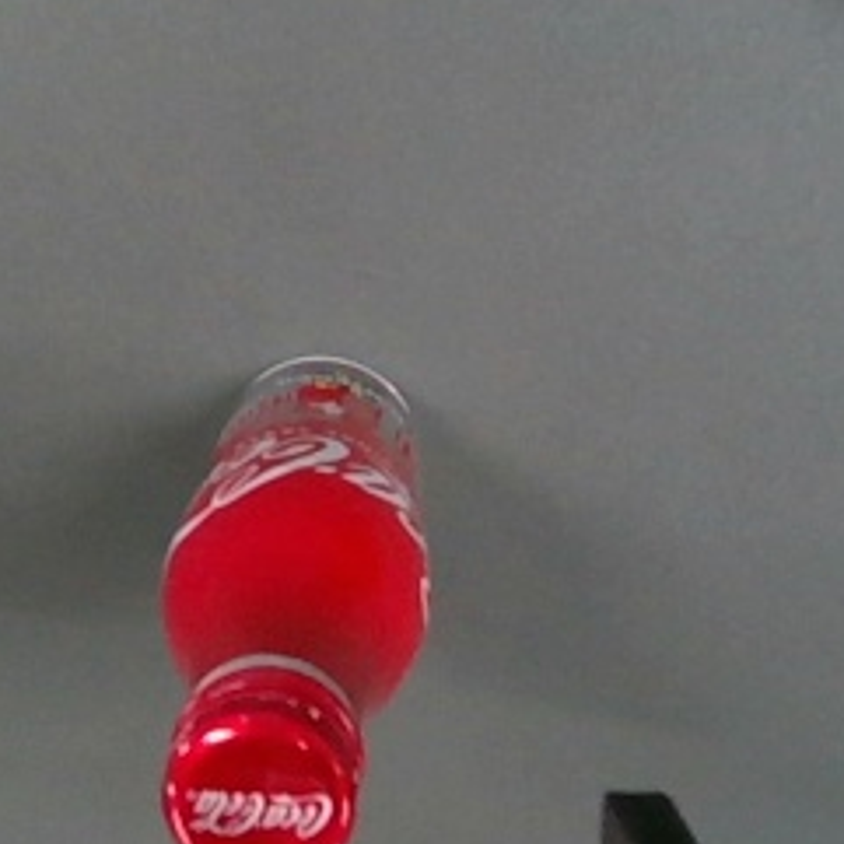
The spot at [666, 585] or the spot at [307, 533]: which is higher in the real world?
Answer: It's the spot at [307, 533].
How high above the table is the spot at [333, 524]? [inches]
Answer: Its height is 4.8 inches.
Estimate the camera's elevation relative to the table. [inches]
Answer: The camera is at 14.2 inches.
